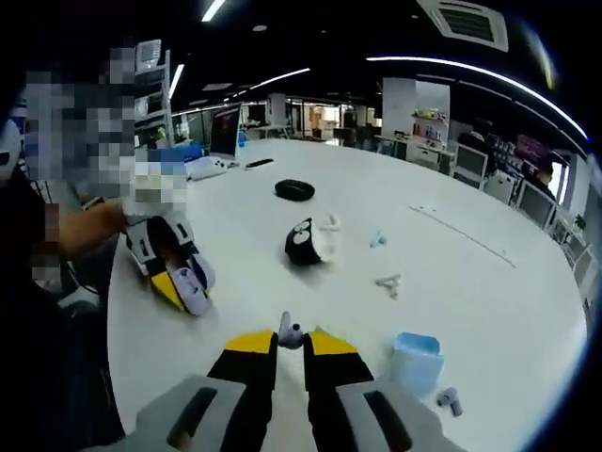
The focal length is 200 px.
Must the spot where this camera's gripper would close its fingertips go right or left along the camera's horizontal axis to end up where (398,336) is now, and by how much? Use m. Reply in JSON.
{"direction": "right", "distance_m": 0.078}

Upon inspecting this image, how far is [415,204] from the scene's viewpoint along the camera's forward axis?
1.296 ft

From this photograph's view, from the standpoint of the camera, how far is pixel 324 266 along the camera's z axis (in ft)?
0.787

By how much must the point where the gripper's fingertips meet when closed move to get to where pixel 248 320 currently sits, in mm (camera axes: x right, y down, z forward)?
(-55, 24, 50)

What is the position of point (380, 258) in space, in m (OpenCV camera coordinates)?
(0.117, 0.026, 0.248)

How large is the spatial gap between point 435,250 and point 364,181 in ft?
1.057

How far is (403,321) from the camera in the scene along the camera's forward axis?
16.5 cm

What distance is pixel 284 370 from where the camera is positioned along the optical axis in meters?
0.136

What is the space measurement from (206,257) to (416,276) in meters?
0.282

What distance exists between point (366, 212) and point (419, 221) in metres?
0.112

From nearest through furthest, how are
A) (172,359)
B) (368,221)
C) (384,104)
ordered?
(172,359) → (368,221) → (384,104)

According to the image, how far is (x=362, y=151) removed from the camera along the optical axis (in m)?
0.993

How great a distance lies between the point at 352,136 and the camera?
15.879 ft

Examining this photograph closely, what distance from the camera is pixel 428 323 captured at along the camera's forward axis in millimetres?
158

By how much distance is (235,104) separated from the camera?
0.634 meters

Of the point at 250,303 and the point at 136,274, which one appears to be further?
the point at 136,274

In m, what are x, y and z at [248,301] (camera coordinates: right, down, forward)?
(-0.047, 0.066, 0.197)

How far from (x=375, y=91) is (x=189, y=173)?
581.4cm

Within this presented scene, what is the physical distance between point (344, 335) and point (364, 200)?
0.319m

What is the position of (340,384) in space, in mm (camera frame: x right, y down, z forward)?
(18, 54, 58)

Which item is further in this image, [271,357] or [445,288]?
[445,288]

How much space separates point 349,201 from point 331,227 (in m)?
0.123

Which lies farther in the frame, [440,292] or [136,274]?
[136,274]

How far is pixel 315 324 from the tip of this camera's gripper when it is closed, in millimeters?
53

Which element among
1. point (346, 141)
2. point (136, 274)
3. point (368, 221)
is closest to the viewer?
point (136, 274)

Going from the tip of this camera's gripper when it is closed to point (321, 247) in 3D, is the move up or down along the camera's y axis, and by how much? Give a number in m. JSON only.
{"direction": "up", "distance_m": 0.046}

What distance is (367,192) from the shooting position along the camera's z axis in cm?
44.5
